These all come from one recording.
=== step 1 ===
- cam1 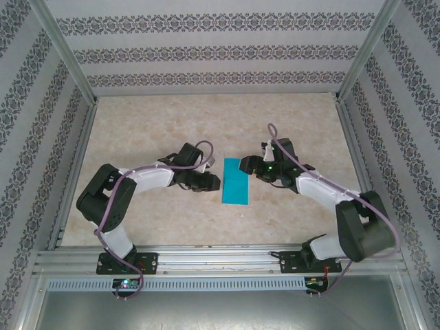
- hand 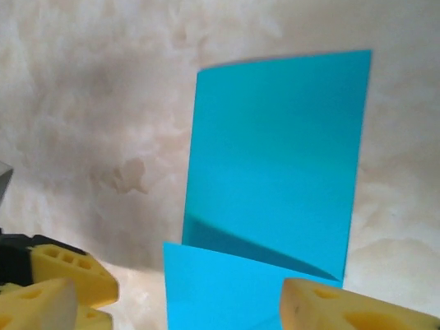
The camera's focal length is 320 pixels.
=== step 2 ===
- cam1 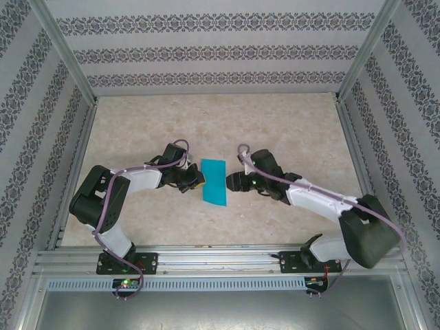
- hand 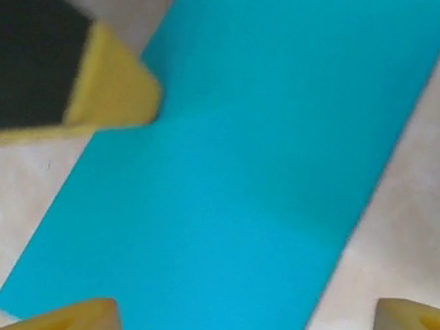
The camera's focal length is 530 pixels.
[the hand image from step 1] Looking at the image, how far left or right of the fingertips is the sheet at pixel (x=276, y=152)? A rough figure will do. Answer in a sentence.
The lateral offset of the sheet at pixel (x=276, y=152) from the gripper fingertips is 5cm to the right.
